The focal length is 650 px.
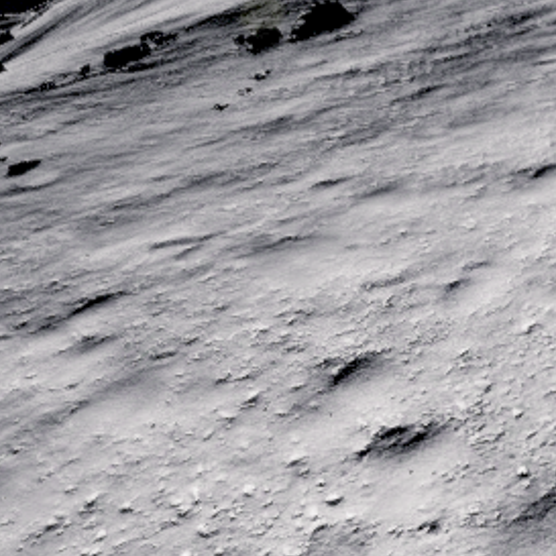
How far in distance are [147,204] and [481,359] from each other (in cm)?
775

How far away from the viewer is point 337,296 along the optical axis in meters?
6.97

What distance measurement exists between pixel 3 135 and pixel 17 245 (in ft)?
32.9

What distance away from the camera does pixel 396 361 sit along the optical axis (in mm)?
5681

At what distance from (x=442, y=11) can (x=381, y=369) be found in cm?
1793

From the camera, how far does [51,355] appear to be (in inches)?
306

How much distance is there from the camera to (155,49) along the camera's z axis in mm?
26748

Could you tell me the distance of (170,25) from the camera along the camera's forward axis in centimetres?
3069

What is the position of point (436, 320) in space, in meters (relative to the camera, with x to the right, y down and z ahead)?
(1.45, 0.35, 6.00)

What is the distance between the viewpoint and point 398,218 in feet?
26.8

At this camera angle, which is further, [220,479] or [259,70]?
[259,70]

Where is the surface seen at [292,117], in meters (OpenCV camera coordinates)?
(0.32, -3.70, 14.53)

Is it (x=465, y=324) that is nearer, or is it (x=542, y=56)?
(x=465, y=324)

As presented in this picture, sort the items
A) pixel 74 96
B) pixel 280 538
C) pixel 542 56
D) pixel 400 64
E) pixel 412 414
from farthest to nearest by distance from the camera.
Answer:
pixel 74 96 → pixel 400 64 → pixel 542 56 → pixel 412 414 → pixel 280 538

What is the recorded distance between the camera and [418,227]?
7.79 meters

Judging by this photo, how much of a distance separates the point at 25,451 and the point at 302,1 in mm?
25641

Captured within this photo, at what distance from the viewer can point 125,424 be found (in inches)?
243

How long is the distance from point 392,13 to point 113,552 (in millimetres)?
20934

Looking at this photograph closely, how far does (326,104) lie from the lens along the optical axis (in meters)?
14.6

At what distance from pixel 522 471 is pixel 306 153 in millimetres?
8434

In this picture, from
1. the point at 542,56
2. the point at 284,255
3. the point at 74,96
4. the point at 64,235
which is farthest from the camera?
the point at 74,96

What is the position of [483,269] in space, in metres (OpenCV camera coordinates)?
(2.07, -0.10, 6.51)

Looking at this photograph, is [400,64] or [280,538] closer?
[280,538]
